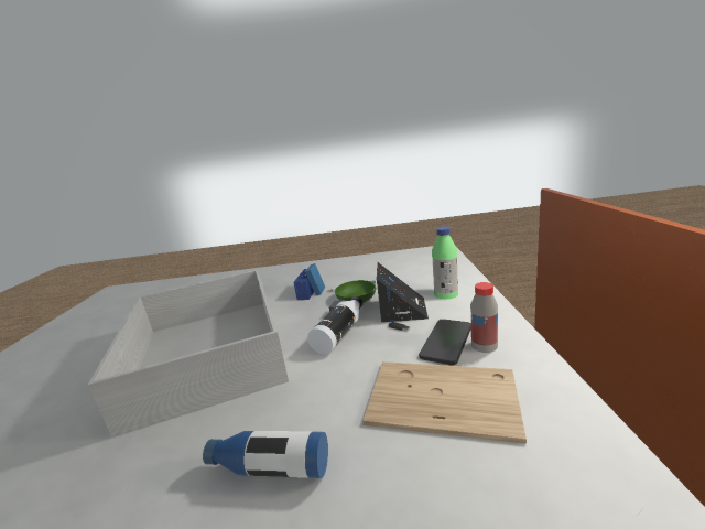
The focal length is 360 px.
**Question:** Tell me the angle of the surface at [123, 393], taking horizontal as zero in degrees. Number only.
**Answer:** 90

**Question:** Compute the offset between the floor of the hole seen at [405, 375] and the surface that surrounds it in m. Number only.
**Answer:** 0.003

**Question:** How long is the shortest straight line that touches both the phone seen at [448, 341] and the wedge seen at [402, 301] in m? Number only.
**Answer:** 0.027

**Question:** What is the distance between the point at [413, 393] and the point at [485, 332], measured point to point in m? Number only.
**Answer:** 0.175

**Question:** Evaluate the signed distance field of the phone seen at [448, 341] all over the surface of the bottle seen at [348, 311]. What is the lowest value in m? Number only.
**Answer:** 0.155

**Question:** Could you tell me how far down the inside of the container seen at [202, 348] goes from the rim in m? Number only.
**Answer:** 0.094

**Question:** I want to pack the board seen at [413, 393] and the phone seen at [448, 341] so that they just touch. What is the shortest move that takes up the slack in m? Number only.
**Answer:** 0.011

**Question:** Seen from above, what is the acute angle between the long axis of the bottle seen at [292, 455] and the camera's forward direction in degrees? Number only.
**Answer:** 79

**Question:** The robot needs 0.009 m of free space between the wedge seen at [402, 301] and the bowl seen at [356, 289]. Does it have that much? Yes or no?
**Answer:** Yes

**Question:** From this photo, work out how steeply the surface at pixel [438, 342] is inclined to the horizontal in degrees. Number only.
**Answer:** 0

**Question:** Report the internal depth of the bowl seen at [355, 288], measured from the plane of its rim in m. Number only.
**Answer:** 0.027

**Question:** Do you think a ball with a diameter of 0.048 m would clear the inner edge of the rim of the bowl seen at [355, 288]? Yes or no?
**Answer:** Yes

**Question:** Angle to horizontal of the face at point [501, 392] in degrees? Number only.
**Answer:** 0

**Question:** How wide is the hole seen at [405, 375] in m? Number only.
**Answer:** 0.027

